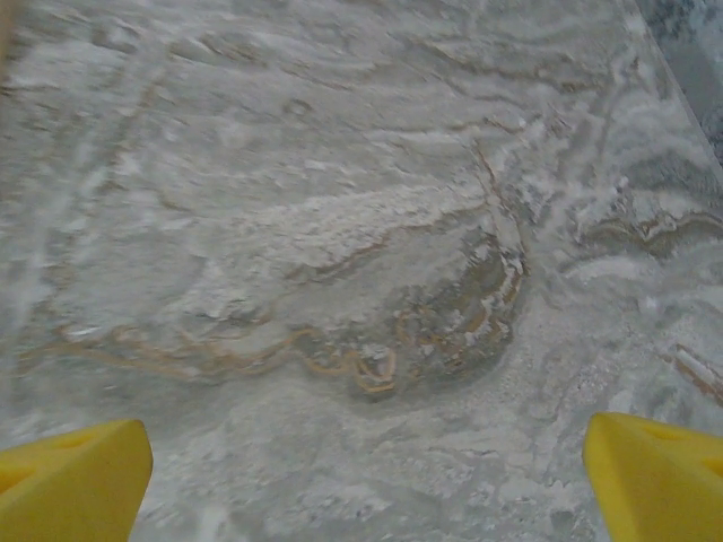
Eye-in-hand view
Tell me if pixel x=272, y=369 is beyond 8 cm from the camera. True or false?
True
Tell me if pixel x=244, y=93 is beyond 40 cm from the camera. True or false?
False
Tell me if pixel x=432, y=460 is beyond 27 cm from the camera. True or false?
False
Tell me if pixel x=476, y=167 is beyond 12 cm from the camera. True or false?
True
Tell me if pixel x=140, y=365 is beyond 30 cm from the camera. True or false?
False
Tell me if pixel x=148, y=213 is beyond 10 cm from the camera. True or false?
True
